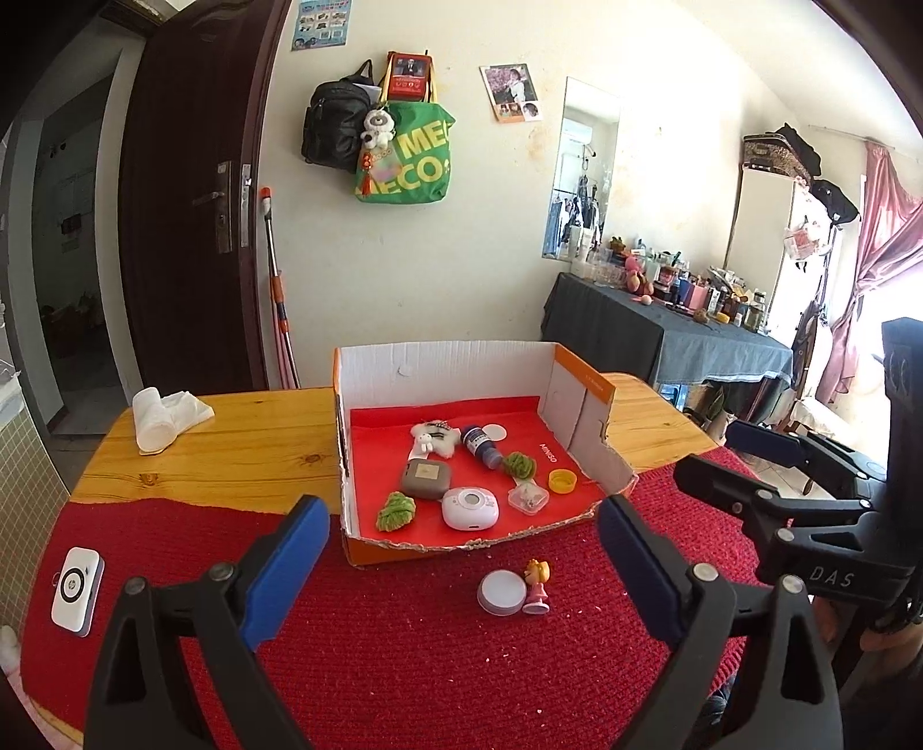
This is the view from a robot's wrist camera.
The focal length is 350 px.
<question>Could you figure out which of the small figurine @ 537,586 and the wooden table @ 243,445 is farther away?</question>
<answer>wooden table</answer>
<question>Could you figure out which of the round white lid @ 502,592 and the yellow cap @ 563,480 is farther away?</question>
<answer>yellow cap</answer>
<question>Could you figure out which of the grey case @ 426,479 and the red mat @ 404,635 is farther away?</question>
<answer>grey case</answer>
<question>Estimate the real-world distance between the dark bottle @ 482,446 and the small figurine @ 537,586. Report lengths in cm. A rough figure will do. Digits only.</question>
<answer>18</answer>
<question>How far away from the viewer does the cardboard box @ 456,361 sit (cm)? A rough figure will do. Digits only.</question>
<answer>44</answer>
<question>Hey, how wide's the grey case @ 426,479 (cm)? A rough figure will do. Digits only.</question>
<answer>5</answer>
